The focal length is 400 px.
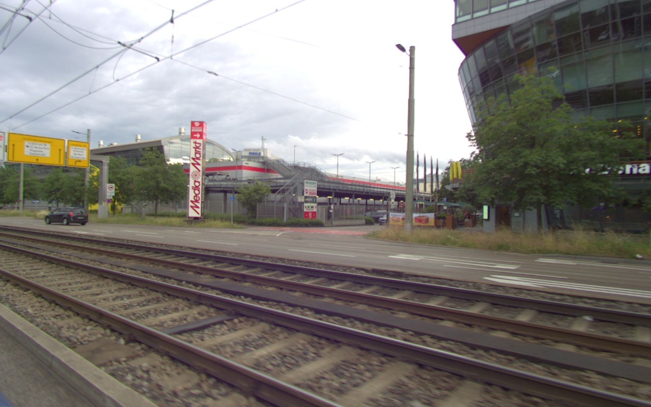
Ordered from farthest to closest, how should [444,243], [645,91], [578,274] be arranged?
[645,91]
[444,243]
[578,274]

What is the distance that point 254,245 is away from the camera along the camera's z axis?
17442 mm

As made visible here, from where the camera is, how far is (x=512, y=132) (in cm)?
1955

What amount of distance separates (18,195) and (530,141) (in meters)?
81.3

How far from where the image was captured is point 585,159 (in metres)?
16.9

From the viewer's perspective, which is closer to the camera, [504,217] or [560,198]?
[560,198]

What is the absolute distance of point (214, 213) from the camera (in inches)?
1841

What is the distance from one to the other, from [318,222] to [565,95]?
26202 mm

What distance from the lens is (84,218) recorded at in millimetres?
33793

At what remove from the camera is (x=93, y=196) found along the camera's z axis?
4665cm

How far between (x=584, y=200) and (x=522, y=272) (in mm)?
10006

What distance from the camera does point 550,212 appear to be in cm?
3122

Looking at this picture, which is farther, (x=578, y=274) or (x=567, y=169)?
(x=567, y=169)

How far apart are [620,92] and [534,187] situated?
11.7 meters

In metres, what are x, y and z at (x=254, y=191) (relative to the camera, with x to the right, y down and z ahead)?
(-7.61, -1.23, 41.97)

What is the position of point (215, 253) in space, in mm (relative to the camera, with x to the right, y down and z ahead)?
(-3402, 1496, 12057)

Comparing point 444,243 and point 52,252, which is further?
point 444,243

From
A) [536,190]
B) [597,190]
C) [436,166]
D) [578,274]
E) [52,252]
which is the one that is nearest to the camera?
[578,274]

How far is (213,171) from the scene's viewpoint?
78530 millimetres

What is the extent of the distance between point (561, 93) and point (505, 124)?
10.7ft

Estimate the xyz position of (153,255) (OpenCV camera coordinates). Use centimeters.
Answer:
(-550, 161, 1241)

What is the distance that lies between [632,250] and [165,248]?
16.5 meters

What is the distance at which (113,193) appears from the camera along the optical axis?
42.3m
